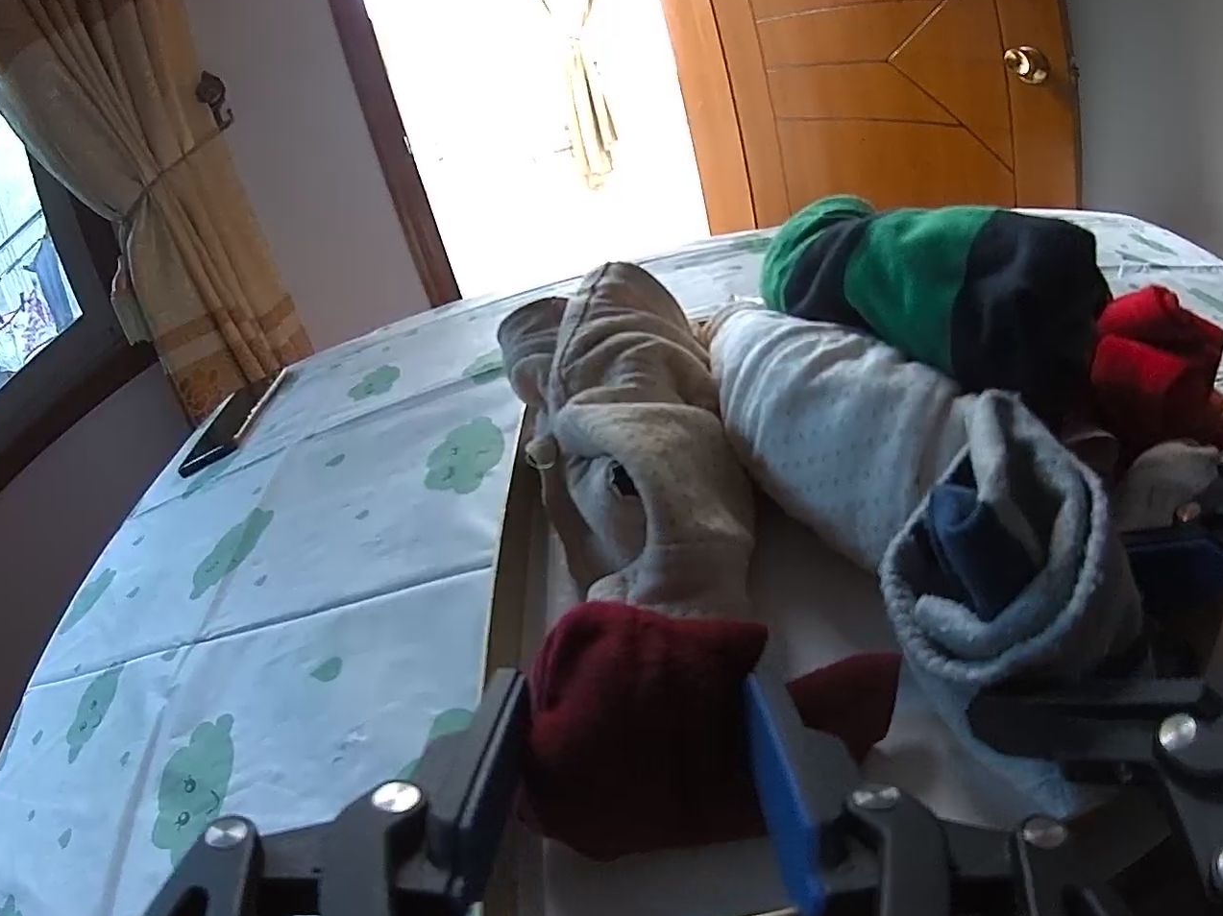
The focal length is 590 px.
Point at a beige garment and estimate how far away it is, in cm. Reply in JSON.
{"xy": [642, 456], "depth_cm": 13.0}
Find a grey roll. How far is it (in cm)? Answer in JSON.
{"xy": [1016, 552], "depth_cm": 7.8}
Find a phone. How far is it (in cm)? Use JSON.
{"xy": [229, 427], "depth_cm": 36.1}
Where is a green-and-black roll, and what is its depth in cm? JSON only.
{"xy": [930, 283], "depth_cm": 11.3}
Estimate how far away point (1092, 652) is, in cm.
7.3
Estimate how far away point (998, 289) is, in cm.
9.8
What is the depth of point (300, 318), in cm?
74.1
